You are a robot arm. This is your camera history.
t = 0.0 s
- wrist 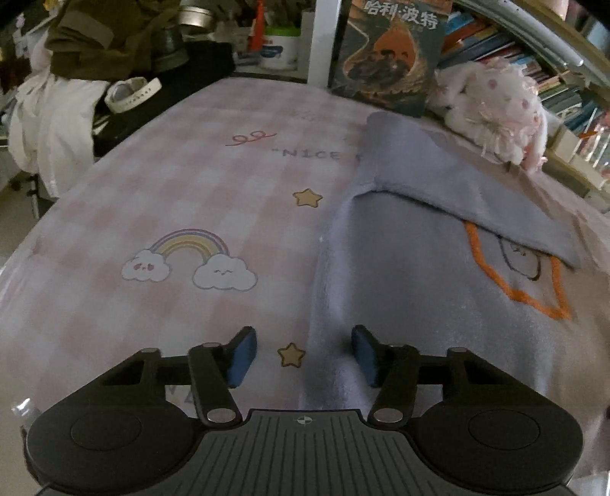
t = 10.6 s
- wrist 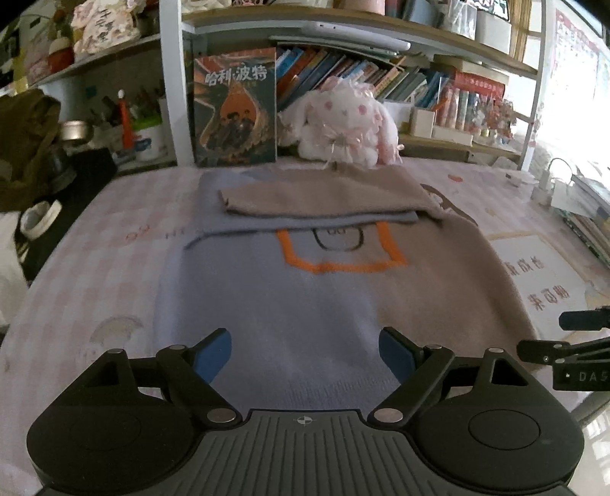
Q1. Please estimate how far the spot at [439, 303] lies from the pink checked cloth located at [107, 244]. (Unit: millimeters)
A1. Around 423 millimeters.

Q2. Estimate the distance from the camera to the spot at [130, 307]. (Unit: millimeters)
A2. Around 252 millimeters.

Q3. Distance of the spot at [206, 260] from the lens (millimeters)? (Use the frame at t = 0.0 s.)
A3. Around 196 millimeters.

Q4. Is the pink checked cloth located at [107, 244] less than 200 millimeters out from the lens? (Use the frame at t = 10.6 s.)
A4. No.

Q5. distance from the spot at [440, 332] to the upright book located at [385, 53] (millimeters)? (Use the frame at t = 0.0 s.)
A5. Around 431 millimeters.

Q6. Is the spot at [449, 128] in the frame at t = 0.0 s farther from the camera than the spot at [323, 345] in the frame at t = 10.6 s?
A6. Yes.

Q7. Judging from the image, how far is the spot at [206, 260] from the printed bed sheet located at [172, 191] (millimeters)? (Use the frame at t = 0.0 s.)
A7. Around 94 millimeters.

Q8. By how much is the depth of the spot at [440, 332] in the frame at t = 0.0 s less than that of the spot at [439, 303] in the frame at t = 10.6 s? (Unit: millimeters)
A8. 93 millimeters.

